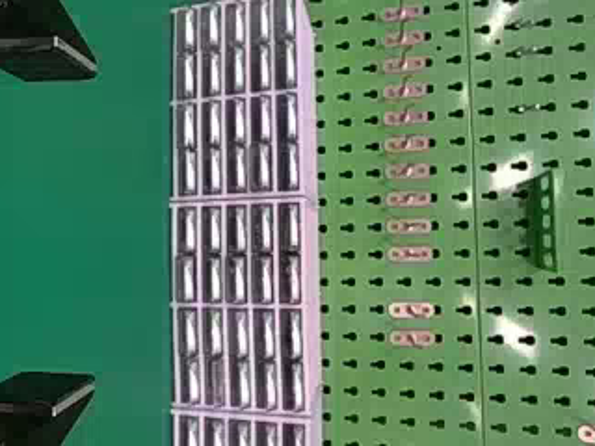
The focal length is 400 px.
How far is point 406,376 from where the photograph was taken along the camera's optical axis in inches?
28.16

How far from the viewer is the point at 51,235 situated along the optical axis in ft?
1.344

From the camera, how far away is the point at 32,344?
1.257ft

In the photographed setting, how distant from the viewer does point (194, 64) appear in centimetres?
65.4

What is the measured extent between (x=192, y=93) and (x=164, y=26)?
117 mm

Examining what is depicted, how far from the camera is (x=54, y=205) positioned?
0.416 meters

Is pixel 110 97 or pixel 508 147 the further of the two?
pixel 508 147

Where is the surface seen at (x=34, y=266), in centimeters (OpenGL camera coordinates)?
(-26.0, -4.3, -38.8)

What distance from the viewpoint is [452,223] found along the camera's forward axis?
716 millimetres

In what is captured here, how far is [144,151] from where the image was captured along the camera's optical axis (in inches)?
23.02

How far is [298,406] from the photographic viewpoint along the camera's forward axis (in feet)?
1.962

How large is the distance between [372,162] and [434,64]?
0.209m

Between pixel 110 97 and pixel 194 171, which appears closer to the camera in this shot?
pixel 110 97

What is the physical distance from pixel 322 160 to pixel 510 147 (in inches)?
12.96

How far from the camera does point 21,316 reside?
37.1 centimetres

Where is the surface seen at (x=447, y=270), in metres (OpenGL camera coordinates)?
(0.264, -0.084, -0.711)

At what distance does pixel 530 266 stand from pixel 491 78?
33.5 cm

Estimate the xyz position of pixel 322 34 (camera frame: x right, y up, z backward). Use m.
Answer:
(0.048, 0.366, -0.779)

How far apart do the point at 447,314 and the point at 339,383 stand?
23.2 centimetres

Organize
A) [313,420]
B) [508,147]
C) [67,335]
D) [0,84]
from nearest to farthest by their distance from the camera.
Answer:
1. [0,84]
2. [67,335]
3. [313,420]
4. [508,147]

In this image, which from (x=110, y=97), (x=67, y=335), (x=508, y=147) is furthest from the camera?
(x=508, y=147)

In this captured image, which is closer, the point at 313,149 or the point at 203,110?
the point at 203,110

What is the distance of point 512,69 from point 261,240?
0.533 meters
